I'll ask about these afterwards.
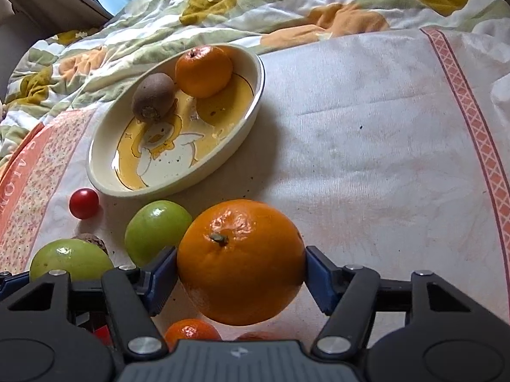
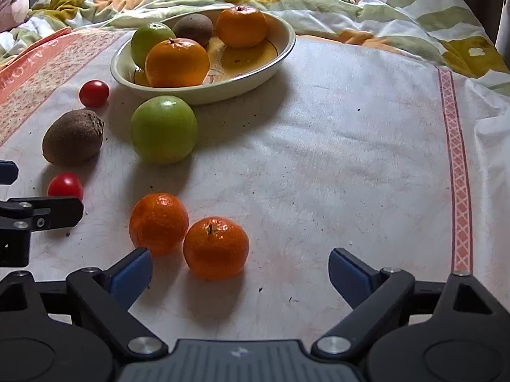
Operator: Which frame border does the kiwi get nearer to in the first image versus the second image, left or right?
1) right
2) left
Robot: 1)
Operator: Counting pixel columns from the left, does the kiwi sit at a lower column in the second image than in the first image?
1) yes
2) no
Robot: 1)
